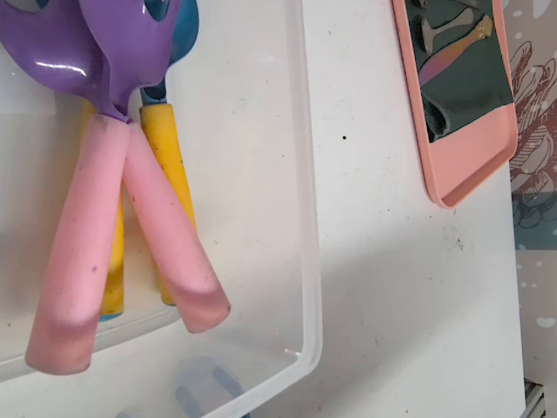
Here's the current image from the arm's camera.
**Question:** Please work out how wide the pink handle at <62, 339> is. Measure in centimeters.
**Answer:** 2.3 cm

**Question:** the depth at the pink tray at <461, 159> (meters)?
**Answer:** 0.545 m

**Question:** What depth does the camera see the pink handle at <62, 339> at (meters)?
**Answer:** 0.184 m

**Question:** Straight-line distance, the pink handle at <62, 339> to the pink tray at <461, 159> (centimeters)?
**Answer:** 49.0 cm

